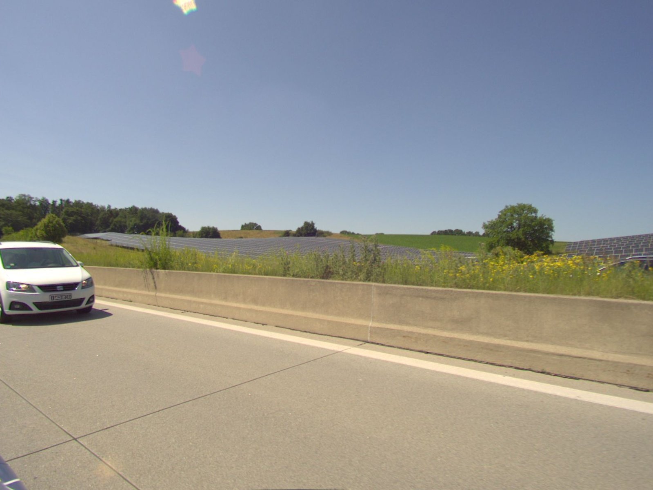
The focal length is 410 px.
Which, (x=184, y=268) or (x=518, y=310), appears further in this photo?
(x=184, y=268)

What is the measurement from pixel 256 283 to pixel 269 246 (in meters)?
4.55

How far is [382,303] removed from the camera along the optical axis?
644 centimetres

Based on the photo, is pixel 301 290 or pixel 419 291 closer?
pixel 419 291

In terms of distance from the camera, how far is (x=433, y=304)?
5.93m

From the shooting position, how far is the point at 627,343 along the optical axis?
4611mm

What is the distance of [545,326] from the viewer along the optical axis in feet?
16.5

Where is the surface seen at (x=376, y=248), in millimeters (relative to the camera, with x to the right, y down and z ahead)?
(1066, 63, 8820)

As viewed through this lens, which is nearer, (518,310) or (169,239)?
(518,310)

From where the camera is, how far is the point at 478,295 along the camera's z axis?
5568mm

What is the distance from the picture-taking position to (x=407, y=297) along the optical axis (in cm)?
617

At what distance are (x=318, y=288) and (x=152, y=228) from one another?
21.6 ft

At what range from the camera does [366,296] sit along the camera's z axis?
21.9 ft

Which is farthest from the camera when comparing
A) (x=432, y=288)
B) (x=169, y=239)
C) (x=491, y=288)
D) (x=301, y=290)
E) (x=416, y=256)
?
(x=169, y=239)

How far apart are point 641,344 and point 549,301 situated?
3.04 ft

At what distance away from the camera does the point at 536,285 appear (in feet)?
20.2

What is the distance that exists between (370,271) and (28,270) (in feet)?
36.0

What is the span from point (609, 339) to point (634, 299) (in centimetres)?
57

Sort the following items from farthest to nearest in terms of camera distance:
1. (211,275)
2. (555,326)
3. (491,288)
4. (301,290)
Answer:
(211,275) → (301,290) → (491,288) → (555,326)

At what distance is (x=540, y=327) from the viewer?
512 centimetres

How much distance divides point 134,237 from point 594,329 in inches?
410

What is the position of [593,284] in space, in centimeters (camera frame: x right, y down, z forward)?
(339, 49, 541)

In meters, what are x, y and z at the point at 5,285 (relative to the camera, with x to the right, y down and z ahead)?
(-9.04, 1.11, 10.93)
